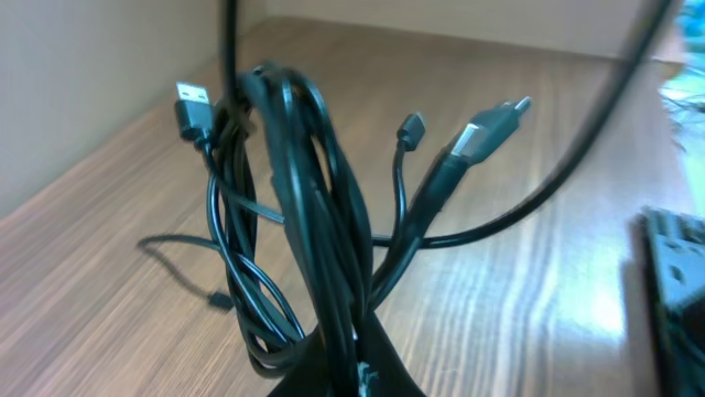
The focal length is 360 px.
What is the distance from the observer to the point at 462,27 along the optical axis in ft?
2.360

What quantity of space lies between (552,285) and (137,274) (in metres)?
0.442

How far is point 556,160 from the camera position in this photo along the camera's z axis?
478 mm

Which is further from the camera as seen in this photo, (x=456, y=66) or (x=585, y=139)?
(x=456, y=66)

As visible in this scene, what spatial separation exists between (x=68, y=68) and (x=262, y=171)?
12.34 inches

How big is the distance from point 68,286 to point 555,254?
530 mm

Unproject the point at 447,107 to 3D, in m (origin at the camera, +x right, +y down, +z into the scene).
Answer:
(0.151, -0.146, 0.569)

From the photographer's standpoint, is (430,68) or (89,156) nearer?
(89,156)

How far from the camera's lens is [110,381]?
318mm

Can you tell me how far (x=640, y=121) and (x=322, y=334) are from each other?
0.639m

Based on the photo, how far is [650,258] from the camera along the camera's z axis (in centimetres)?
36.6

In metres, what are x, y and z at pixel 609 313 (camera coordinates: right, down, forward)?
(0.244, 0.109, 0.336)

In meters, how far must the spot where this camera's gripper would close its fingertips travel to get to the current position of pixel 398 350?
0.255

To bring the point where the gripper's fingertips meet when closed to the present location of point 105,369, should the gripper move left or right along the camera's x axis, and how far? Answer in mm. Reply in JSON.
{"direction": "left", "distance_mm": 227}

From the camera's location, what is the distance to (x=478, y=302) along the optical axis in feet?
1.149

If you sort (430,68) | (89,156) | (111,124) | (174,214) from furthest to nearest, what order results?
(430,68), (111,124), (89,156), (174,214)

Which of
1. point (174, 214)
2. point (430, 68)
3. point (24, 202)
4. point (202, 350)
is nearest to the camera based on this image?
point (202, 350)

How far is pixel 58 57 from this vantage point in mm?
485

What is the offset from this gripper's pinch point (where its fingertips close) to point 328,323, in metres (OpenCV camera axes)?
(-0.004, -0.007, -0.018)

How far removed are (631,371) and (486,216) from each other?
0.192 metres

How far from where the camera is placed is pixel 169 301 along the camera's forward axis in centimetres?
36.8

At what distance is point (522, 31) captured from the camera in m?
0.678

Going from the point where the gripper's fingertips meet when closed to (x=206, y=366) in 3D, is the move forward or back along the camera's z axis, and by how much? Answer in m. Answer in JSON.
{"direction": "forward", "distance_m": 0.227}

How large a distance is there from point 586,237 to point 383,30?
1.934 feet

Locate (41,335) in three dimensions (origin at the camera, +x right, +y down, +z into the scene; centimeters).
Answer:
(-30.9, 13.5, 34.9)

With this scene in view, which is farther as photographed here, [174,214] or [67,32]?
[67,32]

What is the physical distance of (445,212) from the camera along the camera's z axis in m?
0.429
